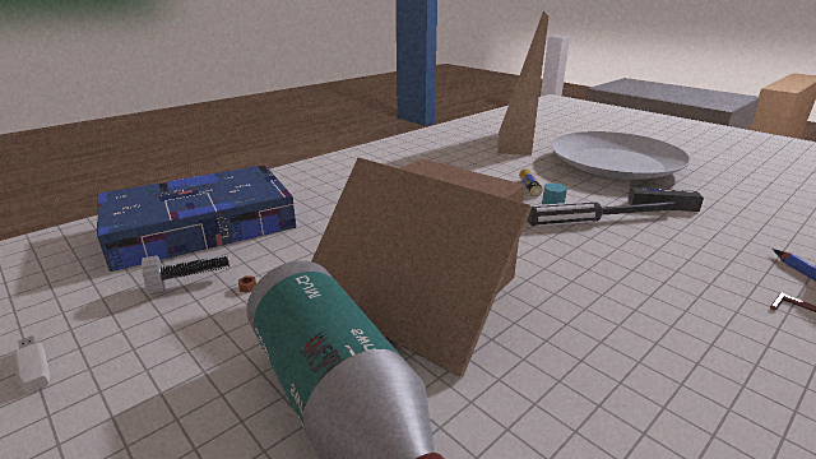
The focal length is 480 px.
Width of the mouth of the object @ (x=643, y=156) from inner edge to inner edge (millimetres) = 161 millimetres
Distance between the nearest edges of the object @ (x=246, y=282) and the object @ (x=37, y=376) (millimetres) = 125 millimetres
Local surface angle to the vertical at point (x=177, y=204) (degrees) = 90°
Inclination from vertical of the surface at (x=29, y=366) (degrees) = 89°
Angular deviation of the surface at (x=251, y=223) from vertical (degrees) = 0°
